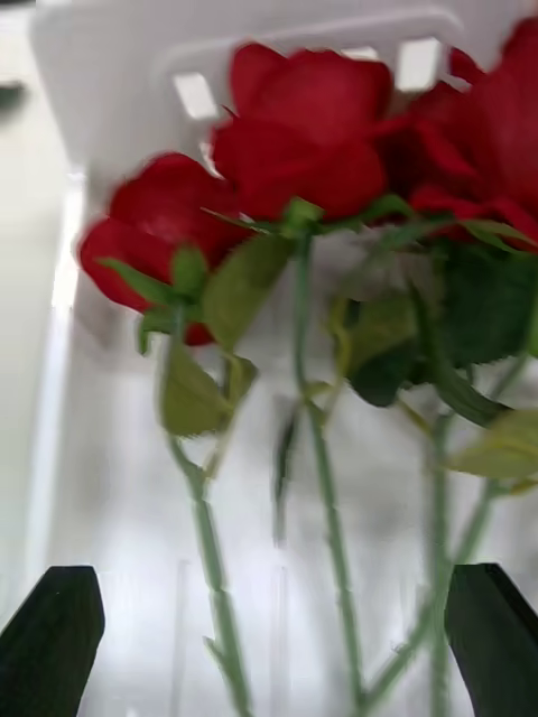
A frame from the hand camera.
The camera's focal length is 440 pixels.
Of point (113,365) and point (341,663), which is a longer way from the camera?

point (113,365)

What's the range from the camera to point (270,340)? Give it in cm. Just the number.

24.2

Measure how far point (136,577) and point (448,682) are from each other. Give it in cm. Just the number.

15.4

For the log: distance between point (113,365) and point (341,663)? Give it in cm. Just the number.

19.2

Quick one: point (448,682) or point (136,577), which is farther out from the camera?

point (136,577)

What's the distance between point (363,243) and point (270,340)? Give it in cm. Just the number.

7.4

